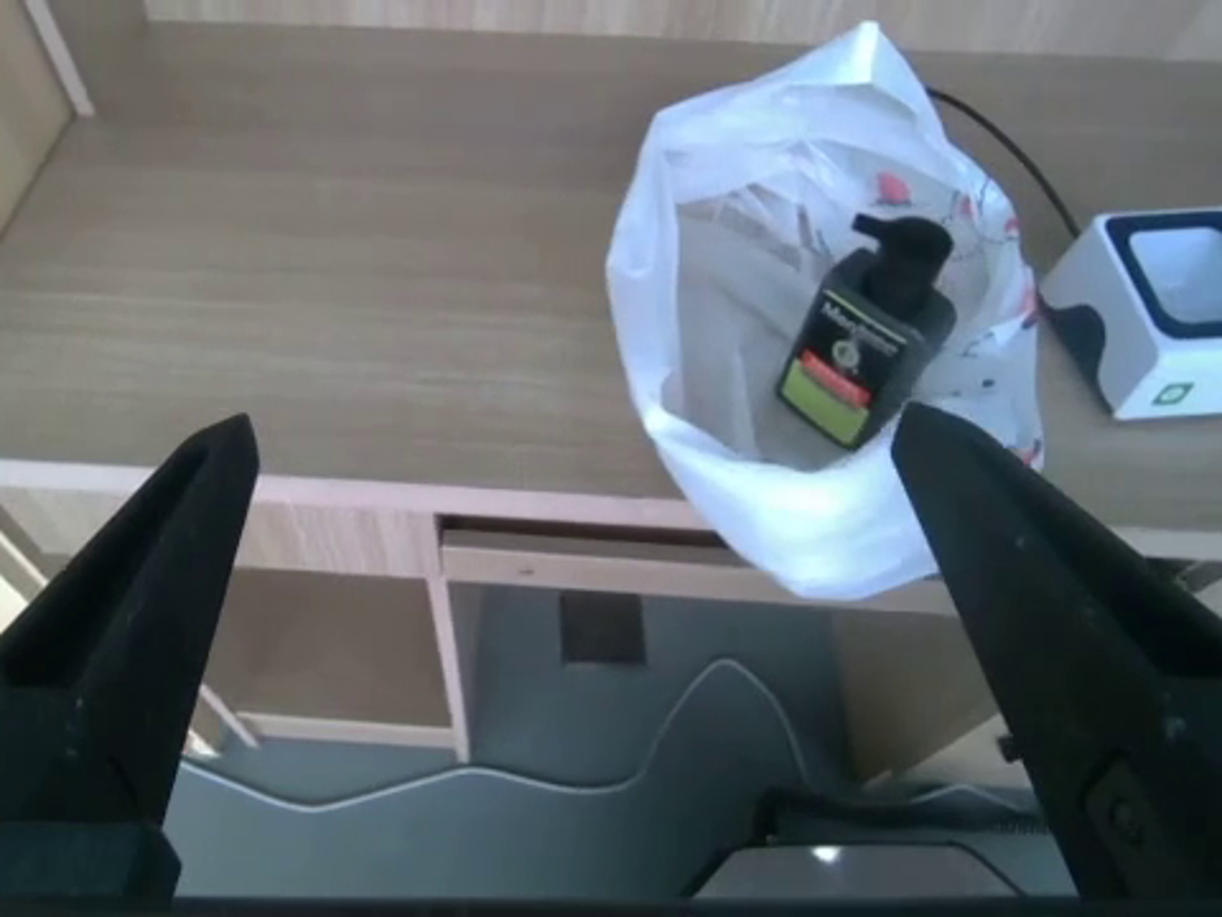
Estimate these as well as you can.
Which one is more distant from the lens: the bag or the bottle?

the bag

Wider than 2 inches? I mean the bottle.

yes

